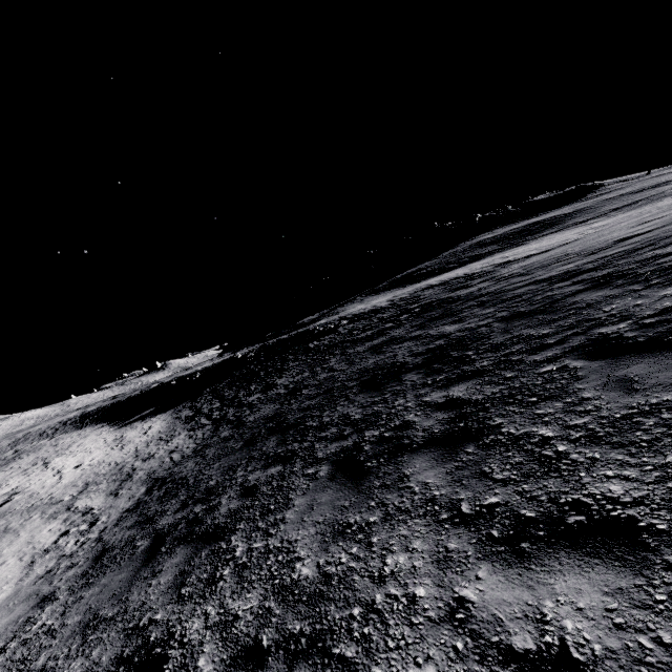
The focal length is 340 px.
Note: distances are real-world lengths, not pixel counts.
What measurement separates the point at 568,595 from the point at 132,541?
27.3 feet

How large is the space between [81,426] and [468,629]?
43.8 metres

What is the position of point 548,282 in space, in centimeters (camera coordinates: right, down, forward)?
(644, -161, 1018)

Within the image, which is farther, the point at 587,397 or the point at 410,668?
the point at 587,397

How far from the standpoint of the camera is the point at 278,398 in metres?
14.8

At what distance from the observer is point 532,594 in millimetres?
2102

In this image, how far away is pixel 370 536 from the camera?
3.49m

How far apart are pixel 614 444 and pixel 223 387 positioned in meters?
25.6

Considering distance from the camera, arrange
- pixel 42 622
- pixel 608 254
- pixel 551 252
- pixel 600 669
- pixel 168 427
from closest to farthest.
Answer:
1. pixel 600 669
2. pixel 42 622
3. pixel 608 254
4. pixel 551 252
5. pixel 168 427

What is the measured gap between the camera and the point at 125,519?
30.9ft

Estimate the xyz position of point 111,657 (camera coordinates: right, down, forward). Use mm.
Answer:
(-2475, 3553, 3709)

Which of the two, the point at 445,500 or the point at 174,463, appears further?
the point at 174,463

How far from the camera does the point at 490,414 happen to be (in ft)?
15.0

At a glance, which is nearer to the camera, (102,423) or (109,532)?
(109,532)

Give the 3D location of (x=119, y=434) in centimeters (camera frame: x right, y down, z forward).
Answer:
(-1596, 723, 2473)

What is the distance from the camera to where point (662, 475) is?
2441mm

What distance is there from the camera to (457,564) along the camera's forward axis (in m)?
2.61

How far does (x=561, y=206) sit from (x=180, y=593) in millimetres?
80877

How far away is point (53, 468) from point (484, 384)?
960 inches

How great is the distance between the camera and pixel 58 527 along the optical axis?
34.8 feet

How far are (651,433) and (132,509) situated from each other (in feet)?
39.4

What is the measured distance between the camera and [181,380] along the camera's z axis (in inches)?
1426

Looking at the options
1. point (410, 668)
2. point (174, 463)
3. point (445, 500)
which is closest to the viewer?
point (410, 668)
